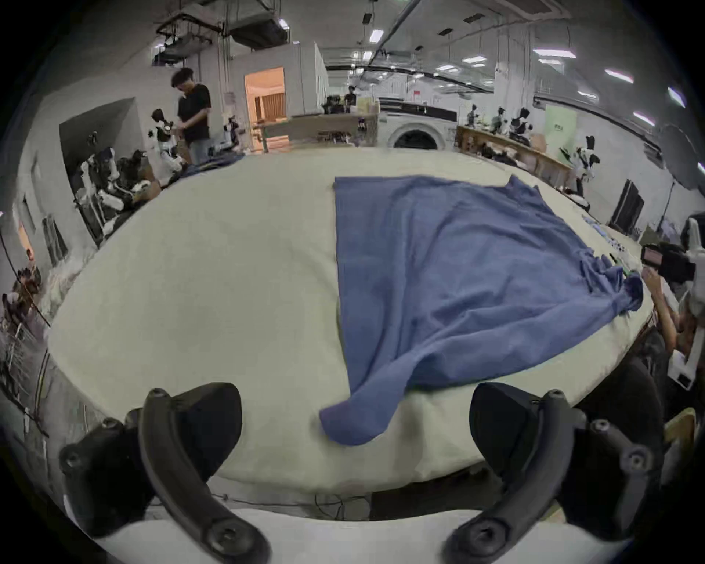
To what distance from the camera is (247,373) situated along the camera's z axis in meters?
0.145

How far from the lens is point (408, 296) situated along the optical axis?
0.194 m

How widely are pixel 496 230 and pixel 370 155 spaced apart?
0.592 m

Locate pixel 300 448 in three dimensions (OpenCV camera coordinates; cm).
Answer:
(-3.5, 11.1, 11.0)

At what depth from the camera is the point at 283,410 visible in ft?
0.420

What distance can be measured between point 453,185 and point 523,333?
392 mm

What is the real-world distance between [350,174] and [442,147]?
1231 mm

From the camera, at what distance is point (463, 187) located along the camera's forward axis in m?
0.406

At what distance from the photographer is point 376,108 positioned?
3.553ft

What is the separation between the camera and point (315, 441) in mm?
114

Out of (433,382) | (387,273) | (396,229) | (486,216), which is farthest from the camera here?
(486,216)

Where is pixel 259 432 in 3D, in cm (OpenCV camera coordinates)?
(-6.6, 10.6, 11.4)

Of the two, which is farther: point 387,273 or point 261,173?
point 261,173

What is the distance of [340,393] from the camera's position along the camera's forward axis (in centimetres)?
13.9

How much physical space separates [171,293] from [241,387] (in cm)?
16.9

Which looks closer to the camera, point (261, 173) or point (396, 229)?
point (396, 229)

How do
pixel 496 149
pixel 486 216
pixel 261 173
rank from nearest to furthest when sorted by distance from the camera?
pixel 486 216 < pixel 261 173 < pixel 496 149

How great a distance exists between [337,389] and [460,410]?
0.095m

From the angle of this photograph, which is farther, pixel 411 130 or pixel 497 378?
pixel 411 130

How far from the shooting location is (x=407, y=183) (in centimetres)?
39.8

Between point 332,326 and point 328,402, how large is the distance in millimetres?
67

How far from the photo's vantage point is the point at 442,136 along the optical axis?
1.173 meters

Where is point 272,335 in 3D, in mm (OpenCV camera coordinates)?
(-71, 46, 172)
